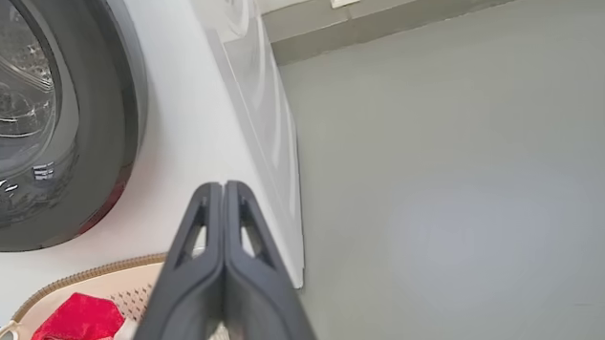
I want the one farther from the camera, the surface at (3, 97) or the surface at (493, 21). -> The surface at (493, 21)
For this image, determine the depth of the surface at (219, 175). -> 50.9 cm
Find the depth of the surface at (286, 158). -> 70.3 cm
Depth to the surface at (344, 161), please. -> 85.7 cm
